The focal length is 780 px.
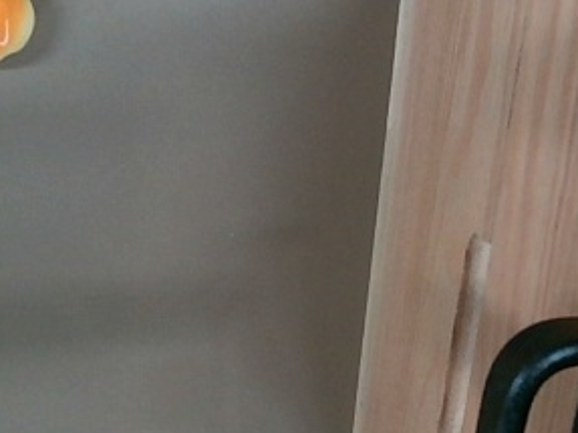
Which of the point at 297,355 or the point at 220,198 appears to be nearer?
the point at 220,198

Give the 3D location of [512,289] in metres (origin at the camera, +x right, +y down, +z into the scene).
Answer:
(0.073, 0.024, 0.247)

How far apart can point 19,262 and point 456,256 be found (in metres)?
0.238

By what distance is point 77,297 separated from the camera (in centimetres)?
43.2

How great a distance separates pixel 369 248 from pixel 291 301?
54 millimetres

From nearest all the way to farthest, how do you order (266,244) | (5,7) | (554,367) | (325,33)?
(554,367) < (5,7) < (325,33) < (266,244)

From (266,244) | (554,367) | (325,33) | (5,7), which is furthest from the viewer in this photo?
(266,244)

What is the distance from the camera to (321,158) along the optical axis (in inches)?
16.73

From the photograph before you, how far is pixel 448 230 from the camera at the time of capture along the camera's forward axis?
318mm

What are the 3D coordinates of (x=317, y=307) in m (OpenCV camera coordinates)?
(0.017, 0.052, 0.449)

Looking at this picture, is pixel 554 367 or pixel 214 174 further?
pixel 214 174

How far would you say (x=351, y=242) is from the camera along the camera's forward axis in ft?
1.445

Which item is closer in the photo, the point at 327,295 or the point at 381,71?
the point at 381,71

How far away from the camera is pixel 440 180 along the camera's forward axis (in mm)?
331

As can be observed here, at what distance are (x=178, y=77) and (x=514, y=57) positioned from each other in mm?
199

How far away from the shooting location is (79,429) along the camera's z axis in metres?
0.455

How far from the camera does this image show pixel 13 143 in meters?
0.406

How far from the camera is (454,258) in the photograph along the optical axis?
308 mm

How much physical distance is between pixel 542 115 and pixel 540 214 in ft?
0.098

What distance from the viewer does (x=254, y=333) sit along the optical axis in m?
0.449

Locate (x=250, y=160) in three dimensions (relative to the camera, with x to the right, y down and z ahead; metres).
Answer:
(-0.019, -0.029, 0.420)

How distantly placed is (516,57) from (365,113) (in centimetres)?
17.1

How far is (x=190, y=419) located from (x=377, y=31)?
0.804ft
